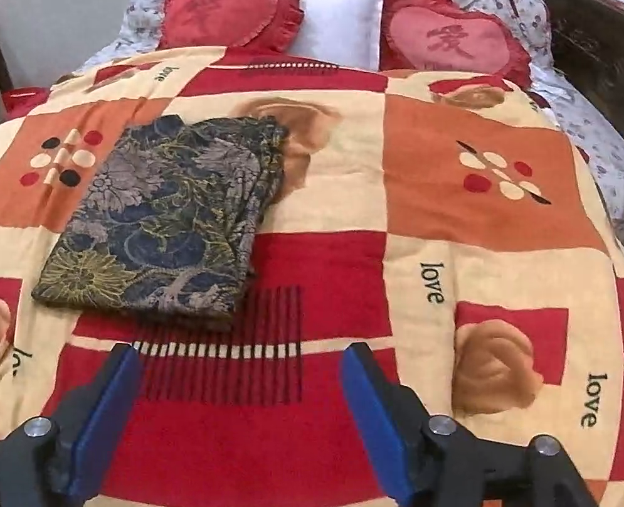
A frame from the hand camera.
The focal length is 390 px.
farther one between pixel (0, 205) and pixel (233, 406) = pixel (0, 205)
farther of pixel (26, 308) and pixel (542, 128) = pixel (542, 128)
closer: pixel (505, 208) or pixel (240, 201) = pixel (240, 201)
pixel (116, 10) distance to camera = 48in
